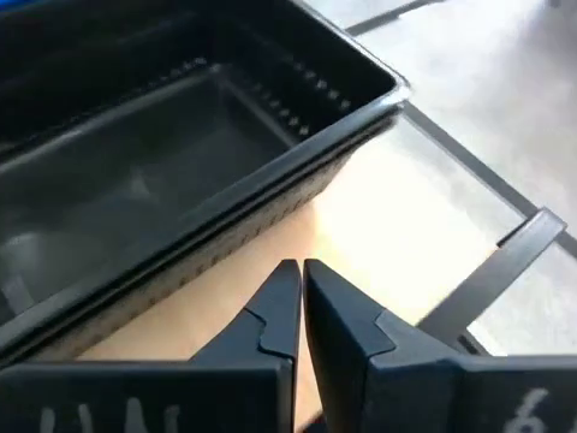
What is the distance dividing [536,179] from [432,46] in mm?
859

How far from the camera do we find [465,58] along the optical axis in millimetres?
1956

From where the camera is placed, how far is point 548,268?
1.341 meters

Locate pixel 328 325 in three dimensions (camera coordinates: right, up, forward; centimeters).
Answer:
(0.8, -2.2, 8.1)

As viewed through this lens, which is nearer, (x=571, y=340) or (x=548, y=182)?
(x=571, y=340)

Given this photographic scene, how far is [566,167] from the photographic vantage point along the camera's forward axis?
1.617 m

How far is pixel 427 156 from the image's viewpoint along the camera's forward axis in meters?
1.557

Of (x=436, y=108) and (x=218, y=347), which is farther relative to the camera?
(x=436, y=108)

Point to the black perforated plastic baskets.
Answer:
(149, 199)

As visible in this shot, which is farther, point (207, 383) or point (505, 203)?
point (505, 203)

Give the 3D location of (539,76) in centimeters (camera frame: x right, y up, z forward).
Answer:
(121.2, 67.8, 194.2)

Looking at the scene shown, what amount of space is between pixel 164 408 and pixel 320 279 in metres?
0.060

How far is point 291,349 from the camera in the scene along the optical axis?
6.3 cm

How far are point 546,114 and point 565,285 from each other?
86.1 cm

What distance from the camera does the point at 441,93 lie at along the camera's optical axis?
1786 mm

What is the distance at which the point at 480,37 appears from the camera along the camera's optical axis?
2.071m

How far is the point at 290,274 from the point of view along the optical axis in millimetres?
95

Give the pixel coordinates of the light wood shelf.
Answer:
(394, 199)

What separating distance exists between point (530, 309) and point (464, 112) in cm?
88.3
